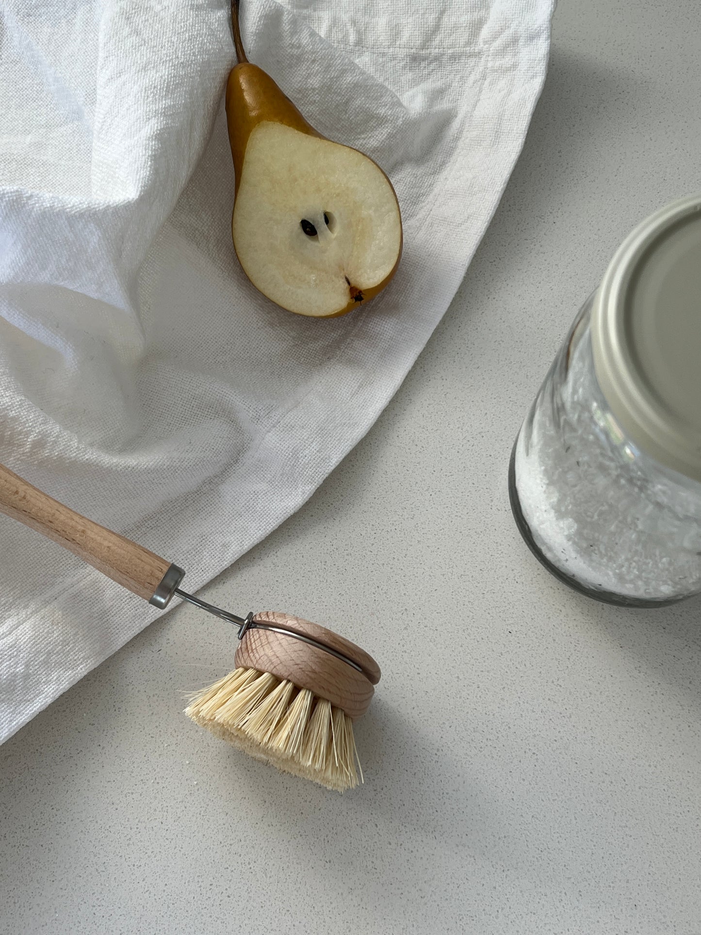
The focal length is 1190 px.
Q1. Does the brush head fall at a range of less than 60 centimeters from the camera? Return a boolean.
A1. true

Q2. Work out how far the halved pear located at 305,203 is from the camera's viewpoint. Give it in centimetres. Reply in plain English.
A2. As far as I can tell, the halved pear located at 305,203 is 47.9 centimeters from the camera.

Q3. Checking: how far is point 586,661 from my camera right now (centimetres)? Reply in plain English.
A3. The range from the camera to point 586,661 is 46.4 centimeters.

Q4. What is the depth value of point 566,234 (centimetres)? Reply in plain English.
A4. The scene depth at point 566,234 is 52.6 centimeters.

